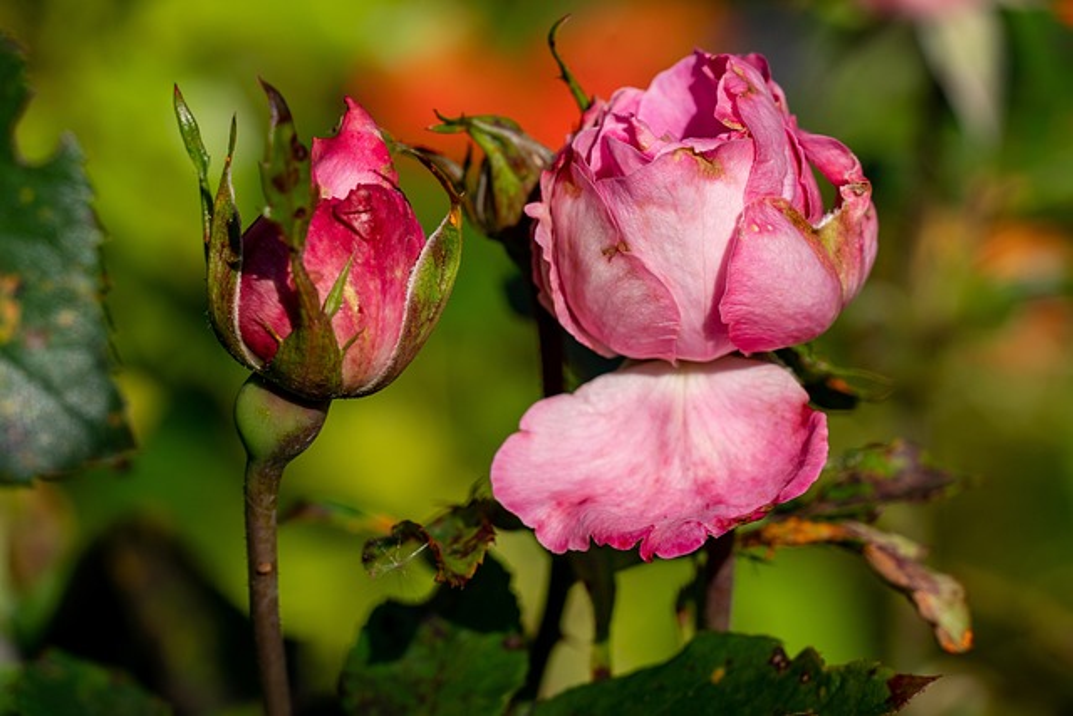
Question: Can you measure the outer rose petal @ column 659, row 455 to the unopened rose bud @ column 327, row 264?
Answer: 6.8 cm

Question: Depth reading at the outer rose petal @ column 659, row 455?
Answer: 36.1 cm

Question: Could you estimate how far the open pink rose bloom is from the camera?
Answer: 35.7 cm

